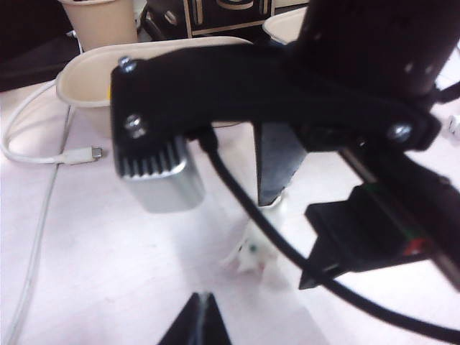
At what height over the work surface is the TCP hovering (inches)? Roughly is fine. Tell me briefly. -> The drop is 4 in.
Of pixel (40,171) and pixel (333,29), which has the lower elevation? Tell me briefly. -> It's pixel (40,171).
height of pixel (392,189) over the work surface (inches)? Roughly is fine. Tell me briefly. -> It's 4 in up.
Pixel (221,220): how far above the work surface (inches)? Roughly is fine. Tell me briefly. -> It's 0 in up.
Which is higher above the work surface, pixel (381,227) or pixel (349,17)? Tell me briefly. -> It's pixel (349,17).
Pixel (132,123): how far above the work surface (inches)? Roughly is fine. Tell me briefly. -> Its height is 5 in.
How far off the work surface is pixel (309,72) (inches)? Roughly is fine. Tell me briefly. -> Its height is 5 in.
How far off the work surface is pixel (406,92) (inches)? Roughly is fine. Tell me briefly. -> Its height is 5 in.
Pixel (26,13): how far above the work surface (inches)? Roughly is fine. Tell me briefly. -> It's 3 in up.
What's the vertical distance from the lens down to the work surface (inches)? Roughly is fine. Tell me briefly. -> It's 7 in up.
